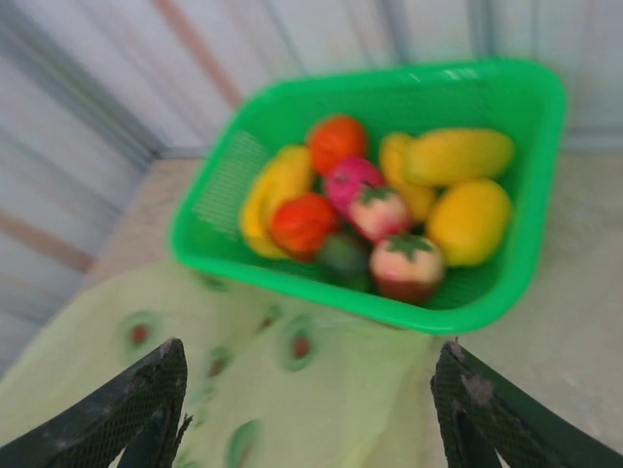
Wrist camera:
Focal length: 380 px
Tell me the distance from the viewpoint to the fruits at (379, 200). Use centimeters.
approx. 35cm
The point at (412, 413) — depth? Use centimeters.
approx. 30cm
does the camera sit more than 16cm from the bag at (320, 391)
yes
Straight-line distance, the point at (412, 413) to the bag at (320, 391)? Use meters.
approx. 0.07m
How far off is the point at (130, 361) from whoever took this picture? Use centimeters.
approx. 32cm
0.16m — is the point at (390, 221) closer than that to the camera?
no
